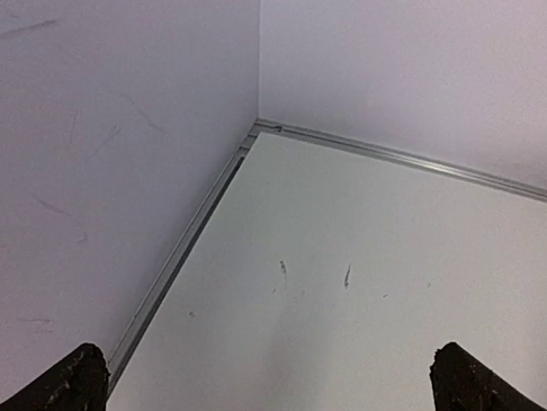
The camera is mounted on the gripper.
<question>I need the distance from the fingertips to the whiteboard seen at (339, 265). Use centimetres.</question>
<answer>29.9 centimetres.</answer>
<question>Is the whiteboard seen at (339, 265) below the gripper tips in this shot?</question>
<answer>No.</answer>
